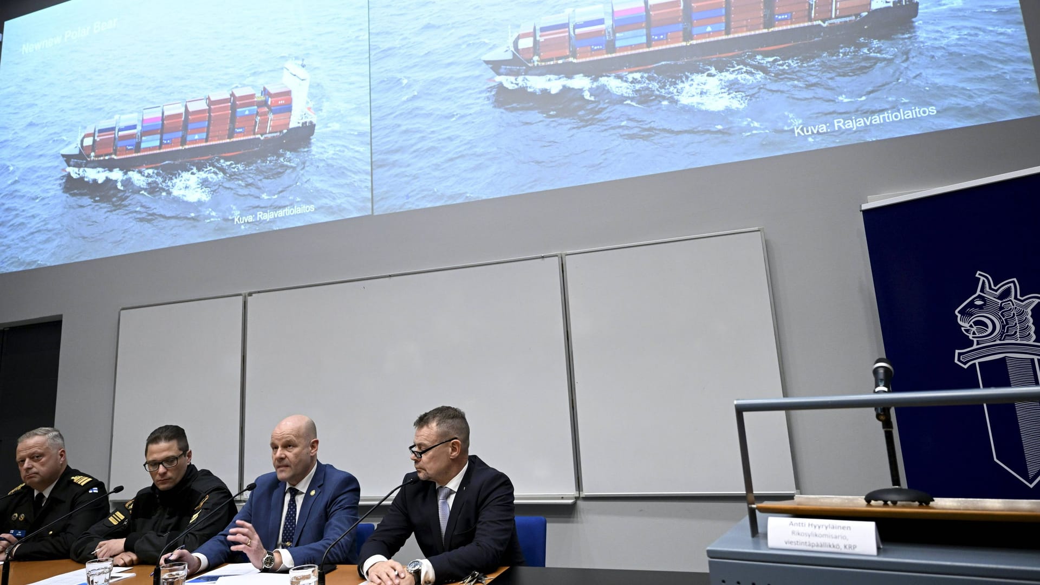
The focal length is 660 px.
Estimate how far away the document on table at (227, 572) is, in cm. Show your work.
Edge pixels: (185, 581), (254, 567)
Real span across the view ≈ 23.4 cm
Apparent span = √((254 − 185)² + (581 − 567)²) = 70 px
Distance = focal length × real span ÷ apparent span = 660 × 23.4 ÷ 70 = 220.6 cm
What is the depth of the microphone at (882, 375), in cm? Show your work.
Edge pixels: (881, 357), (884, 392)
Real span across the view ≈ 7.7 cm
Apparent span = √((884 − 881)² + (392 − 357)²) = 35 px
Distance = focal length × real span ÷ apparent span = 660 × 7.7 ÷ 35 = 145.2 cm
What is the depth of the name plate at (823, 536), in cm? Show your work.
Edge pixels: (767, 533), (879, 538)
Real span across the view ≈ 19.2 cm
Apparent span = √((879 − 767)² + (538 − 533)²) = 112 px
Distance = focal length × real span ÷ apparent span = 660 × 19.2 ÷ 112 = 113.1 cm
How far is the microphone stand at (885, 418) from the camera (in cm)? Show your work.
Edge pixels: (886, 358), (878, 502)
Real span across the view ≈ 31.8 cm
Apparent span = √((886 − 878)² + (502 − 358)²) = 144 px
Distance = focal length × real span ÷ apparent span = 660 × 31.8 ÷ 144 = 145.8 cm
